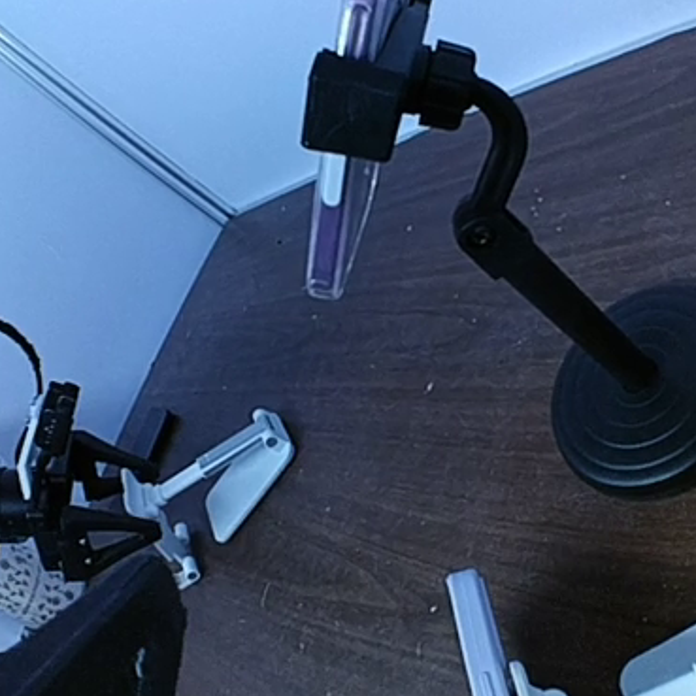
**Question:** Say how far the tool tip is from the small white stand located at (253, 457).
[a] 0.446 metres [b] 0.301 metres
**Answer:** [a]

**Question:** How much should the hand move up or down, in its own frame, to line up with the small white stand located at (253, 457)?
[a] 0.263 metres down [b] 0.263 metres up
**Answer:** [a]

